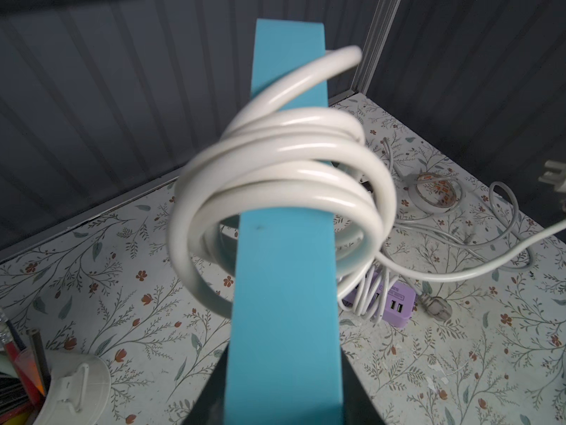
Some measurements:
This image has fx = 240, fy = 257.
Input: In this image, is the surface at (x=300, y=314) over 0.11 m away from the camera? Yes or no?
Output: no
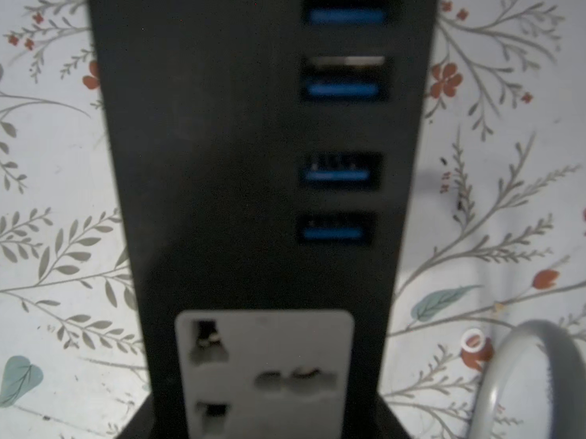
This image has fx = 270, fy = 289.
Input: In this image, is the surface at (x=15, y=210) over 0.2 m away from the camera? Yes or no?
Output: no
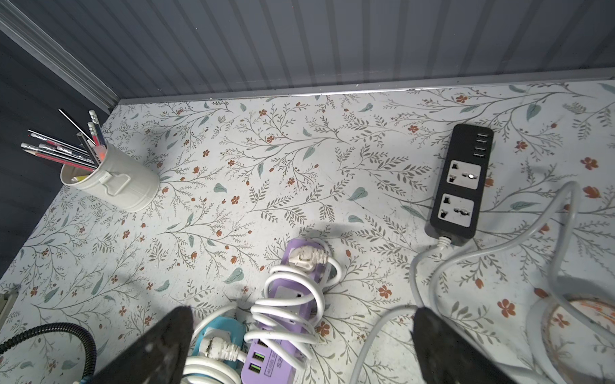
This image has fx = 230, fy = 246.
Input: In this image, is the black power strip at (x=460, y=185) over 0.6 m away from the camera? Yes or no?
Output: no
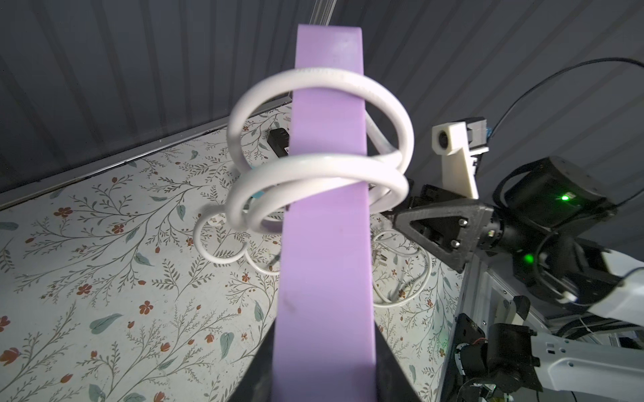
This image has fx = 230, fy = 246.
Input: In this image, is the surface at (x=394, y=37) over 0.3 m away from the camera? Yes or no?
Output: yes
